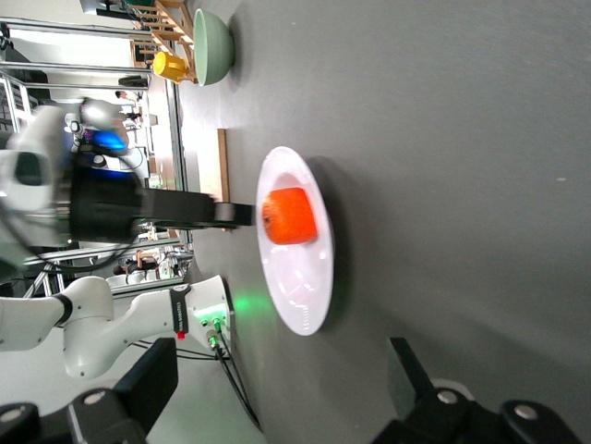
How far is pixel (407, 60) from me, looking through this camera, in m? ~0.257 m
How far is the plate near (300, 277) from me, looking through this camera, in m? ~0.441 m
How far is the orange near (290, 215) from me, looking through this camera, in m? ~0.375 m
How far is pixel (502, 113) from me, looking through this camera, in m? ~0.195 m
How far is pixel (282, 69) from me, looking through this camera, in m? ~0.466 m
